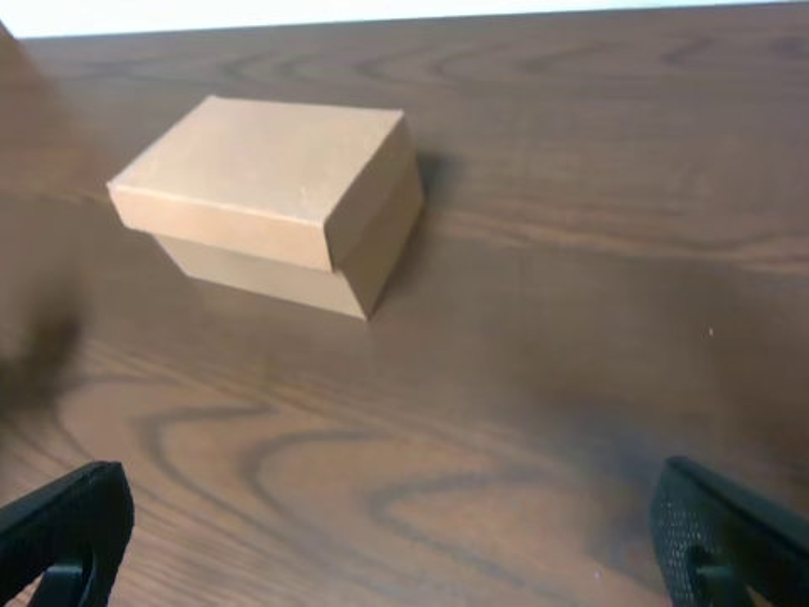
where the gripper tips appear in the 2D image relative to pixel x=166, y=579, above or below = above
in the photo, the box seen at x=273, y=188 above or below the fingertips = above
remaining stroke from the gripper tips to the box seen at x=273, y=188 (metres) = 0.303
